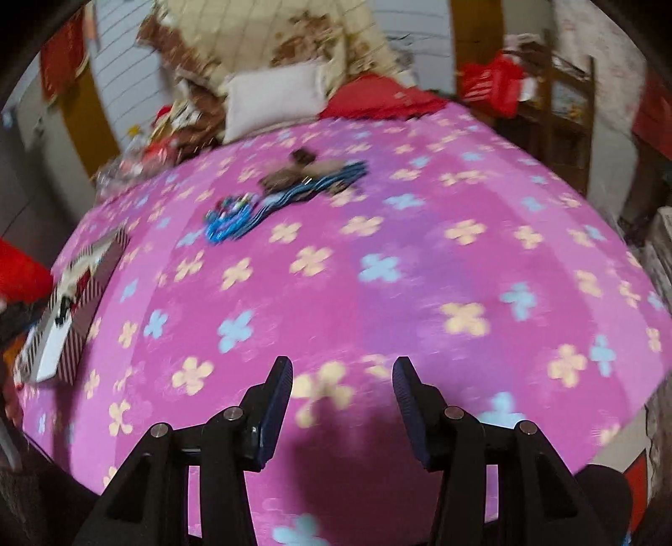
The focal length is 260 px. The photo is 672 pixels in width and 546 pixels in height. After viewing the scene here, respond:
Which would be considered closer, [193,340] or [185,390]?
[185,390]

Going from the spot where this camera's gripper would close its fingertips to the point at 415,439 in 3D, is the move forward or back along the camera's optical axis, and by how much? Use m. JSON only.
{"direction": "back", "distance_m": 0.055}

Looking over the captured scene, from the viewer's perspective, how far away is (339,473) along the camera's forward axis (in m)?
0.139

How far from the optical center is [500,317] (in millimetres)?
189

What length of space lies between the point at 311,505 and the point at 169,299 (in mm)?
265

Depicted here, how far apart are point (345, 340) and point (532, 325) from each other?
164mm

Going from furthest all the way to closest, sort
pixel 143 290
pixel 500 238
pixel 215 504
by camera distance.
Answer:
pixel 143 290 → pixel 500 238 → pixel 215 504

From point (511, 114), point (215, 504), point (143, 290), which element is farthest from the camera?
point (511, 114)

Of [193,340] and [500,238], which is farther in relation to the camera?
[500,238]

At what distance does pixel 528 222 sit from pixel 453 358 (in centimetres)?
23.2

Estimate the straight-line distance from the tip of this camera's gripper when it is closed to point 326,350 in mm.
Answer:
69

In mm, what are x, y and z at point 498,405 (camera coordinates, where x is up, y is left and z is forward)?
(-76, -113, 147)

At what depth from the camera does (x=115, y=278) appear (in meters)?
0.321

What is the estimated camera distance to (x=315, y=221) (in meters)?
0.306

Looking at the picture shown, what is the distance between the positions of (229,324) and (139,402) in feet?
0.422

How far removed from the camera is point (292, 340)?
20.7 centimetres

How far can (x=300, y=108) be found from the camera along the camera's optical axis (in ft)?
2.517

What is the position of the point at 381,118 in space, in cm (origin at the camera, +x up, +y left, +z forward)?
(49.8, -12.0, 58.8)

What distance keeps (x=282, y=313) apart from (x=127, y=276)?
0.306 meters

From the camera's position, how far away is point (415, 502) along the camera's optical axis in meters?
0.119

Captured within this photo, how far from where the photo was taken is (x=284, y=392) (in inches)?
3.91

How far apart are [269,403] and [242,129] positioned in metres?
1.044

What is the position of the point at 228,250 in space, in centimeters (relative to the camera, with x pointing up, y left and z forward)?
(6.0, 13.8, 29.9)

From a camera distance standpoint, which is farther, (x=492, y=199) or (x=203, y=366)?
(x=492, y=199)

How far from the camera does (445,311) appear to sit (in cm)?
20.2

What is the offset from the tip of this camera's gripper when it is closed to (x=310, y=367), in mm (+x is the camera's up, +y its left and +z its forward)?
(-16, 23, 61)

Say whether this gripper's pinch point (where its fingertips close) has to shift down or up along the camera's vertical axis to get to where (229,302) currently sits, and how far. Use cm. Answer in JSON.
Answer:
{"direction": "up", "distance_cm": 3.2}
